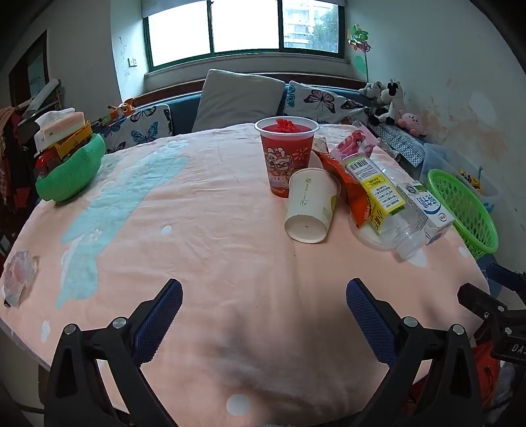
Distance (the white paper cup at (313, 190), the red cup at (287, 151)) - 2.5 inches
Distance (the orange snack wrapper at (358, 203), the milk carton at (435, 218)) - 5.2 inches
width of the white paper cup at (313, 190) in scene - 2.2 inches
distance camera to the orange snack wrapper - 9.8 inches
